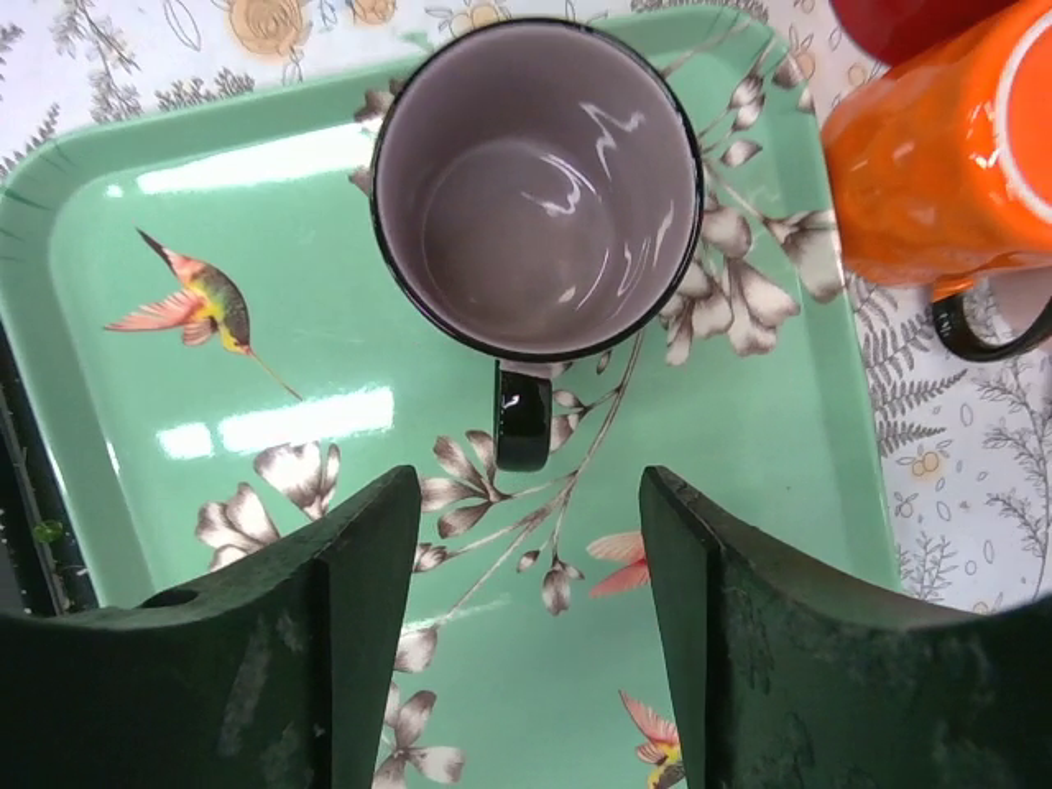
Hey, how would you shift the tray at pixel [786, 467] so it ends up where the upright mug at pixel [535, 181] is? Use the camera's left/right, up/down and forward/back.
1: 10.8 cm to the right, then 10.7 cm up, then 4.7 cm back 2: 10.8 cm to the left, then 10.7 cm down, then 4.7 cm back 3: 10.8 cm to the right, then 10.7 cm down, then 4.7 cm back 4: 10.8 cm to the left, then 10.7 cm up, then 4.7 cm back
4

Quick check: is the upright mug more than 10 cm wide?
1: Yes 2: No
2

